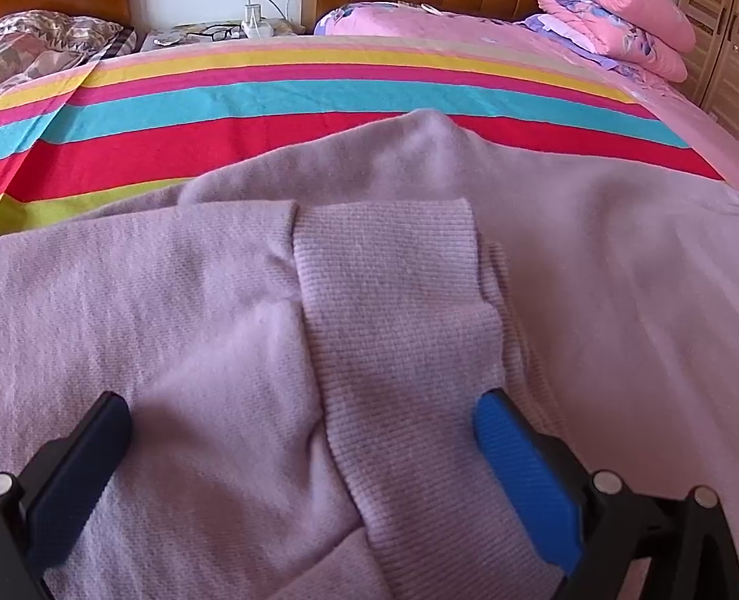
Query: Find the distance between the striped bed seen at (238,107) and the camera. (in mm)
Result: Somewhere near 254 millimetres.
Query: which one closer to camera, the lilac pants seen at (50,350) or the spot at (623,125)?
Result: Closer: the lilac pants seen at (50,350)
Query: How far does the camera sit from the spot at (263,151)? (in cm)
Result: Somewhere near 22.0 centimetres.
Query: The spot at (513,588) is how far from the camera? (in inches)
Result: It's about 3.4 inches away.
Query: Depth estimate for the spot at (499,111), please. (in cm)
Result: Its depth is about 31.4 centimetres.
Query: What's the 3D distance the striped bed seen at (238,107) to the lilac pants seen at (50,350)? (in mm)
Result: approx 215 millimetres
